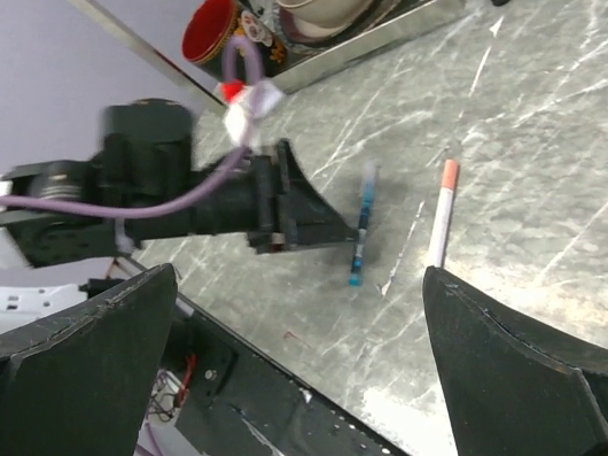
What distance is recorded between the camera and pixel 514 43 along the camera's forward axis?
443 mm

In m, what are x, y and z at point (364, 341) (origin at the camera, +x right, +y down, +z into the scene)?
(0.057, 0.108, 0.430)

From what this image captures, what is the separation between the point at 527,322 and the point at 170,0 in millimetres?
828

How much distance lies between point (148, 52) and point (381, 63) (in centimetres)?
29.2

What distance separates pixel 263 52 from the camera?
621mm

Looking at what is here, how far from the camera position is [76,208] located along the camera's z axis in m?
0.318

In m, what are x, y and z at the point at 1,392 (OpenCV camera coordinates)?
(-0.046, 0.025, 0.069)

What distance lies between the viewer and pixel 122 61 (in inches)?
28.93

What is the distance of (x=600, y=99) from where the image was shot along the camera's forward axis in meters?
0.368

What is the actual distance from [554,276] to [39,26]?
28.87 inches

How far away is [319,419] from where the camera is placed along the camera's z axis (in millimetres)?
427

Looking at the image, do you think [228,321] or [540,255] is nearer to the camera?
[540,255]

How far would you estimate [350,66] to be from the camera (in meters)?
0.593

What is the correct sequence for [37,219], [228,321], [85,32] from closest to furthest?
[37,219] < [228,321] < [85,32]

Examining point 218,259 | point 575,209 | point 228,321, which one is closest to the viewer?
point 575,209

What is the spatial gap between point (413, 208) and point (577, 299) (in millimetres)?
169

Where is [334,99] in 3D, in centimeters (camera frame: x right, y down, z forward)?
(4.0, -16.9, 59.0)

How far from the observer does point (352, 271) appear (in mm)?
461

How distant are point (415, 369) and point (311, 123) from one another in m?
0.349

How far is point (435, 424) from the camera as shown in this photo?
360 mm

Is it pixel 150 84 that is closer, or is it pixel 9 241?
pixel 9 241

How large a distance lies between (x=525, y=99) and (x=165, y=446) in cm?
55.2

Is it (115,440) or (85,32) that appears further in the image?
(85,32)
